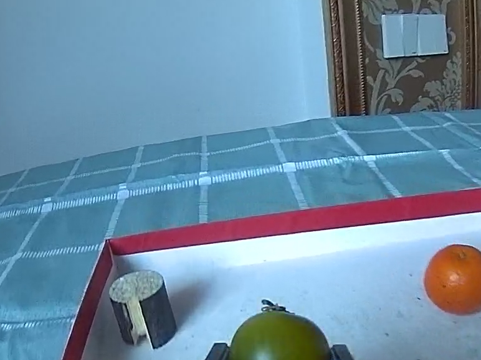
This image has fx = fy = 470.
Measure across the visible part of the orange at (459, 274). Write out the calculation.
Real size ≈ 4.1 cm
Edges: (459, 244), (459, 314)
Size in pixels = 314 - 244 = 70 px
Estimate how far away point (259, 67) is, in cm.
83.4
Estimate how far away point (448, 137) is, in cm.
54.8
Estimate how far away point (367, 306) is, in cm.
27.6
